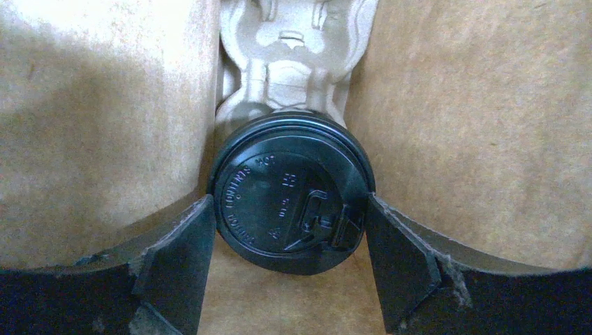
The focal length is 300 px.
What depth does the camera see the spot at (350, 197) at? Use a full sentence.
Answer:
Measured from the camera, the spot at (350, 197) is 14.3 centimetres away.
ok so the spot at (205, 217) and the spot at (428, 257), which one is further away from the camera in this shot
Use a full sentence.
Answer:
In terms of distance to the camera, between the spot at (205, 217) and the spot at (428, 257) the larger belongs to the spot at (205, 217).
Measure how far the spot at (289, 167) and the spot at (135, 262) are from each other. Use a full sentence.
Answer:
The spot at (289, 167) and the spot at (135, 262) sit about 7.9 centimetres from each other.
What's the range from the camera to the spot at (386, 229)? Use a full sentence.
Answer:
In camera coordinates, the spot at (386, 229) has a depth of 11.0 centimetres.
Need depth of the spot at (135, 262) from the camera. Use a full sentence.
Answer:
The picture puts the spot at (135, 262) at a depth of 7.1 centimetres.
Range to the spot at (289, 167)? Use a full sentence.
Answer:
The camera sees the spot at (289, 167) at a depth of 13.8 centimetres.
